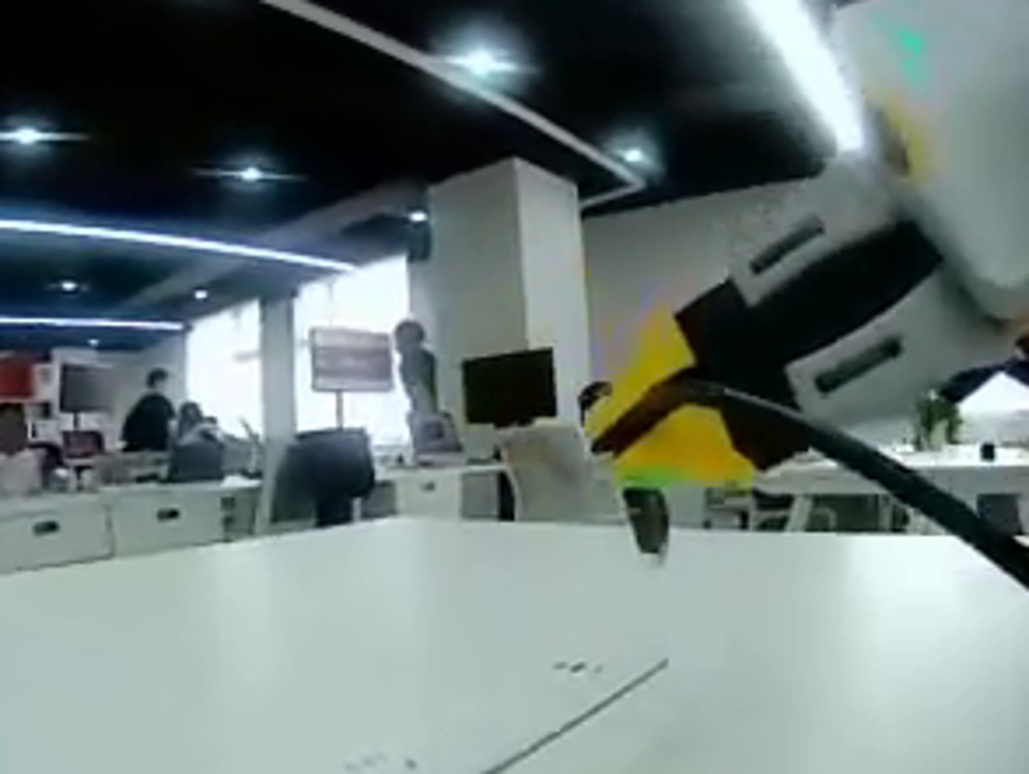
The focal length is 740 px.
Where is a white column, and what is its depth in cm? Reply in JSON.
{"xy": [502, 222], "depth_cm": 425.2}
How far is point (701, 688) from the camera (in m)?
0.304
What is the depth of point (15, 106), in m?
3.244
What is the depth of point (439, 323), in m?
4.652
